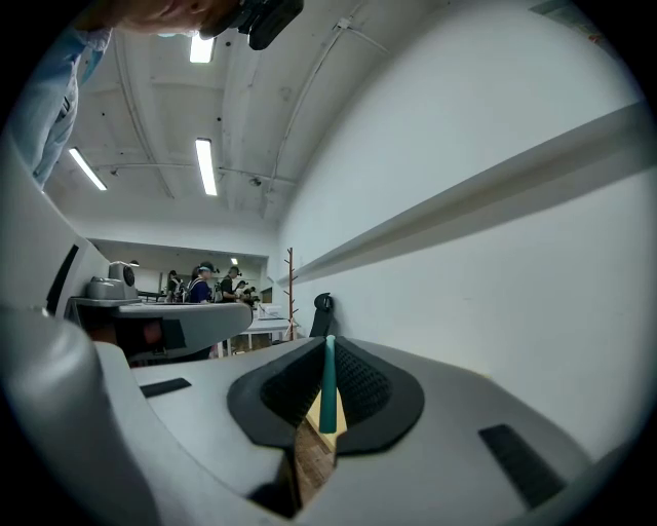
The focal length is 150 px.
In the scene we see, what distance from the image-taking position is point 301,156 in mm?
2029

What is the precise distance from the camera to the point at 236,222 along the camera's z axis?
11.087 ft

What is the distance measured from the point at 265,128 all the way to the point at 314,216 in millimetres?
1522

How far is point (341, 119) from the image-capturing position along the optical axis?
1.31m

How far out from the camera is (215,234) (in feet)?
10.25

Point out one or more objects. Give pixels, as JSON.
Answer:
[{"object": "straw", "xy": [329, 381]}]

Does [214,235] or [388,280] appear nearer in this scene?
[388,280]

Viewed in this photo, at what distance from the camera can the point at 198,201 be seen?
3.01m

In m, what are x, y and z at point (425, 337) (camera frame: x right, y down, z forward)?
(0.485, 0.379, 0.670)

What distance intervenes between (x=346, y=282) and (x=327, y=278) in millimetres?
330

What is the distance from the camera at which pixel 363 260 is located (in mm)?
1146

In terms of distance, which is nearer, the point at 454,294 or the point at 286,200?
the point at 454,294

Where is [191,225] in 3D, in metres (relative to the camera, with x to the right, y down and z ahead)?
(-3.265, -0.880, 2.893)

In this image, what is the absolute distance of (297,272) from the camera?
7.292 feet

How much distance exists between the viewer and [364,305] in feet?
3.60

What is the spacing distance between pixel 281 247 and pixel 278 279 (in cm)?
67.5

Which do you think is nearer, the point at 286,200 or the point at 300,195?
the point at 300,195

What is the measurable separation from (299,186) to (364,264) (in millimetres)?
1935
